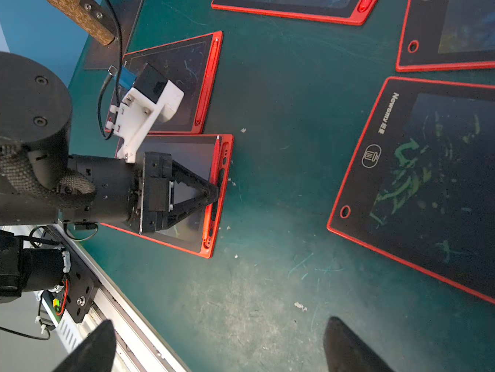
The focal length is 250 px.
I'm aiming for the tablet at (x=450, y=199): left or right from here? right
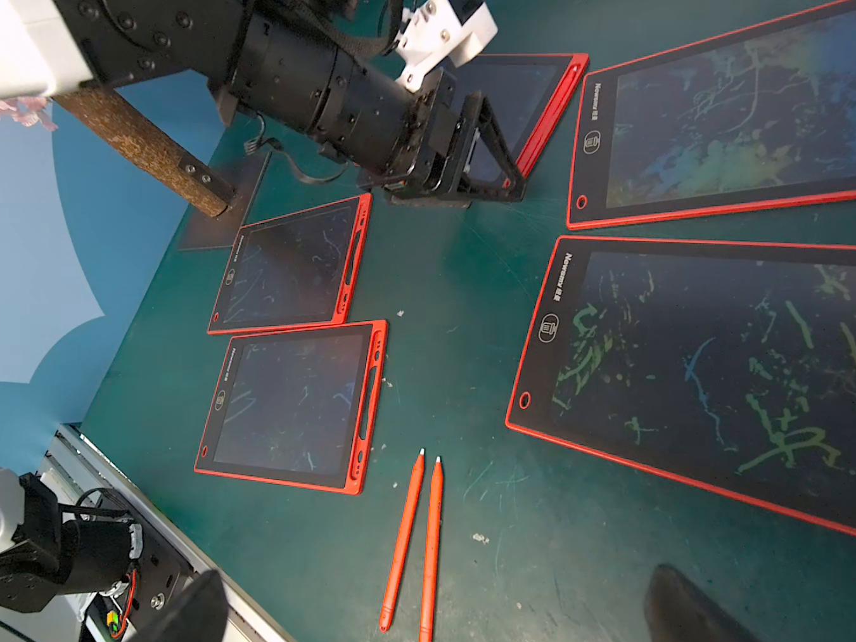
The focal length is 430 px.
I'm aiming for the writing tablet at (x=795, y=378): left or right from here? right
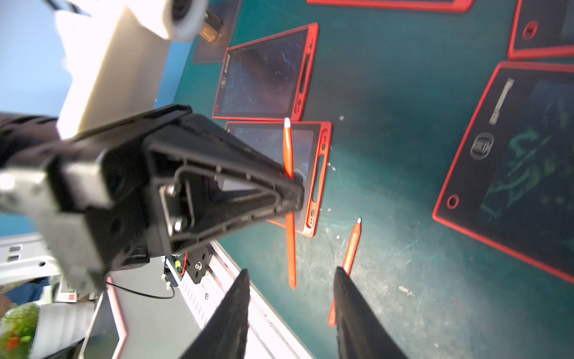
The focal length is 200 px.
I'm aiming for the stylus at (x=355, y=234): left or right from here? right
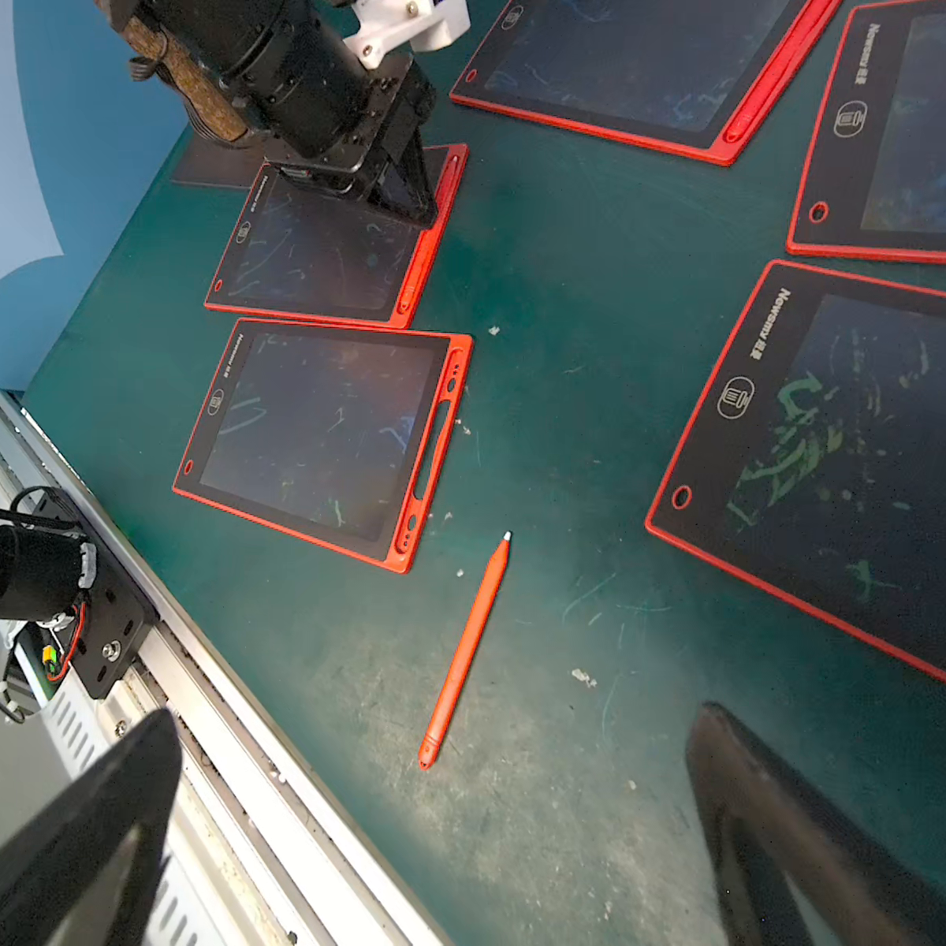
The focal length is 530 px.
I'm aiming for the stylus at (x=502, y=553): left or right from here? right
